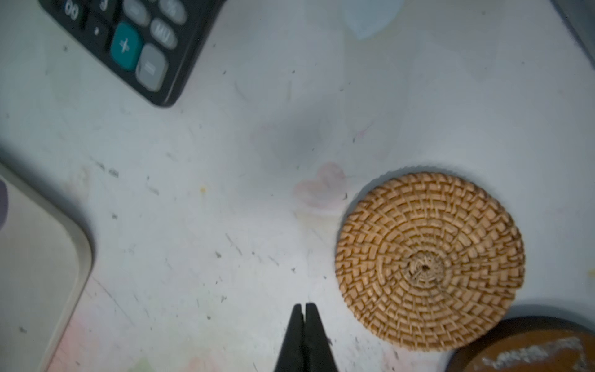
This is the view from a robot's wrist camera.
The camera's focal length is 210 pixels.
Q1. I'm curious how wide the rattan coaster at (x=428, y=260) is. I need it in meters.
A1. My estimate is 0.109 meters.

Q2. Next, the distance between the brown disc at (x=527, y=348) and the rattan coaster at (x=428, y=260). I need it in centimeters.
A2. roughly 7.0 centimeters

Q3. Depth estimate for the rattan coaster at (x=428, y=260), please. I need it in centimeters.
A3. It's roughly 13.1 centimeters from the lens.

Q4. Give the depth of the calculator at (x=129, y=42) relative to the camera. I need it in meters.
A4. About 0.130 meters from the camera.

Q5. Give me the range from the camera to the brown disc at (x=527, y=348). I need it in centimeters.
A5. Approximately 12.1 centimeters.

